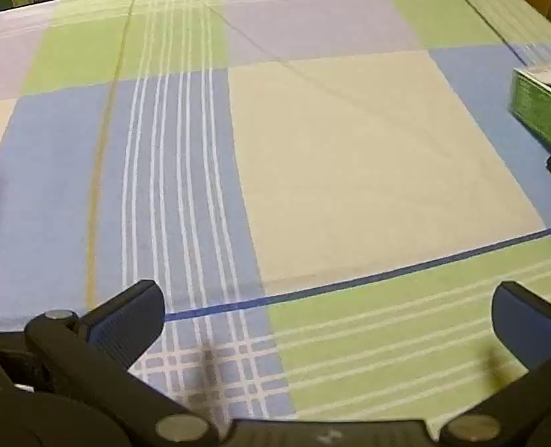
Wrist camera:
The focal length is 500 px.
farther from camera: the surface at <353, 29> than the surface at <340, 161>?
Yes

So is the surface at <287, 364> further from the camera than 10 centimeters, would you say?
Yes

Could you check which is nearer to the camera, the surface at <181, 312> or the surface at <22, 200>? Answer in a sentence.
Measured from the camera, the closer of the surface at <181, 312> and the surface at <22, 200> is the surface at <181, 312>.

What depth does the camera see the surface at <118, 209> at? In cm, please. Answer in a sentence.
The camera sees the surface at <118, 209> at a depth of 24.1 centimeters.

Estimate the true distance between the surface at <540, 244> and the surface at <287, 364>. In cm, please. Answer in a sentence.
The real-world distance between the surface at <540, 244> and the surface at <287, 364> is approximately 13.8 centimeters.

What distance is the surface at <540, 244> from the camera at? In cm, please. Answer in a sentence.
Measured from the camera, the surface at <540, 244> is 22.5 centimeters away.

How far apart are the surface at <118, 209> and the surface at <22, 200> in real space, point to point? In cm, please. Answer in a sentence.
The surface at <118, 209> and the surface at <22, 200> are 5.8 centimeters apart.

